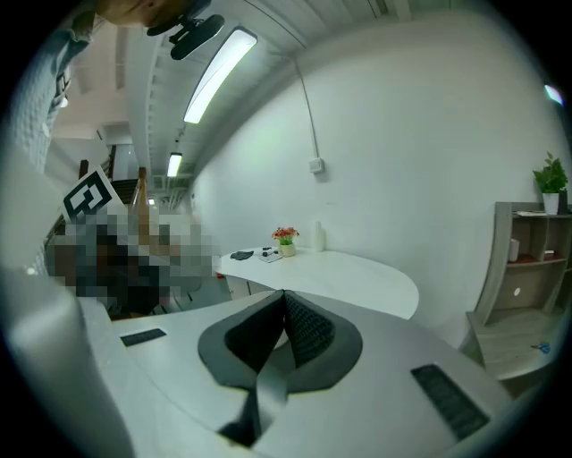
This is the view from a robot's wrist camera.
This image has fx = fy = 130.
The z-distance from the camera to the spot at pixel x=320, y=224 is 35 in.
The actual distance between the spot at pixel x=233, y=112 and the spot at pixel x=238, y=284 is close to 85 in.
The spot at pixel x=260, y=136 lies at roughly 47 in from the camera.
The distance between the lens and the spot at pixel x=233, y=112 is 59 in.
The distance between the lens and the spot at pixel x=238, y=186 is 62 in.
